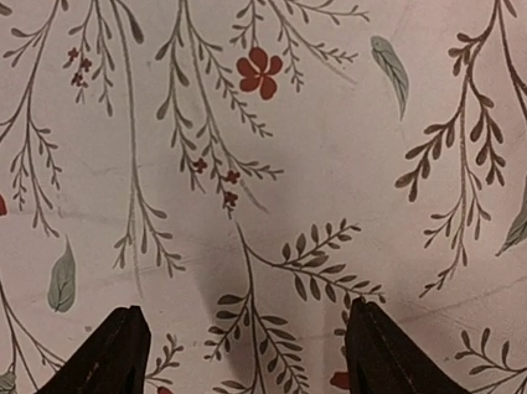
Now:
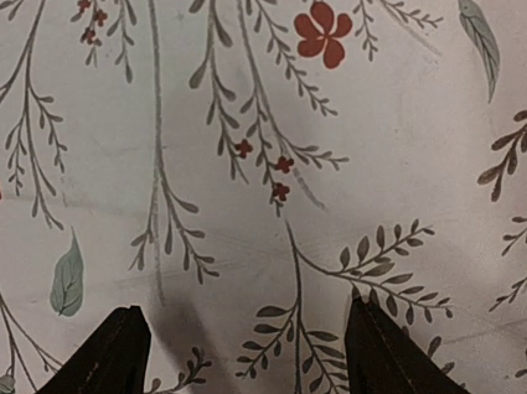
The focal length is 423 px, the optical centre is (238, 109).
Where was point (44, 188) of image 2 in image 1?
[42, 203]
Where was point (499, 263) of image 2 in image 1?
[422, 254]
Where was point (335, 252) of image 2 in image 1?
[278, 247]
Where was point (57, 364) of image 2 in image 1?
[54, 358]
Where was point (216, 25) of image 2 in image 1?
[176, 69]
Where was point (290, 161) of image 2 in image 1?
[237, 174]
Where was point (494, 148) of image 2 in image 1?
[407, 157]
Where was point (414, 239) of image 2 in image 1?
[344, 235]
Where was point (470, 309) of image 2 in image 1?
[401, 295]
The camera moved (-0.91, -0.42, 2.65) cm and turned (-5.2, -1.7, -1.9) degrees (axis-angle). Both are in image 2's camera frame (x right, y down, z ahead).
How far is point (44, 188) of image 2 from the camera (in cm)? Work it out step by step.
Same point in image 1: (42, 203)
Lens distortion: too large to triangulate
Depth ≈ 10.5 cm
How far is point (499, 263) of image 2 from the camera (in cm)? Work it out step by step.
Same point in image 1: (422, 254)
Lens distortion: too large to triangulate
Depth ≈ 8.9 cm
